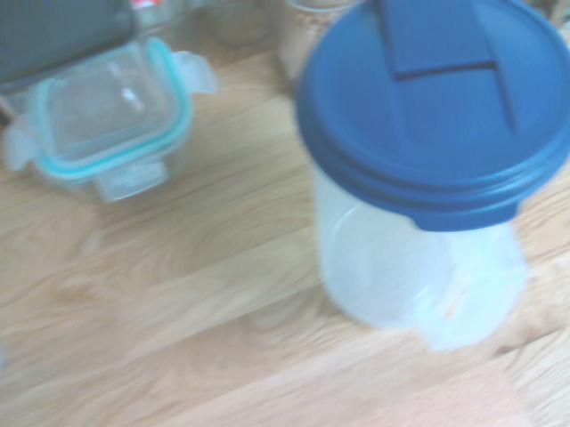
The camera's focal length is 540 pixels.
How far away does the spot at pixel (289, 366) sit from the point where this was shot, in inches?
15.5

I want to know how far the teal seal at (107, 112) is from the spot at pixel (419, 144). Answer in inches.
11.4

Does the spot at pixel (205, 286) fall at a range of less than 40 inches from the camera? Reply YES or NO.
YES

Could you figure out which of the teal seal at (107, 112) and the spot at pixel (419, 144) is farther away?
teal seal at (107, 112)

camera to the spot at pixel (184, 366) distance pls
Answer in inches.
15.7

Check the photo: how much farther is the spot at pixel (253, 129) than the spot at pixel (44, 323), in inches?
3.2

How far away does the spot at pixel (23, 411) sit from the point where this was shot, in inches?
15.3

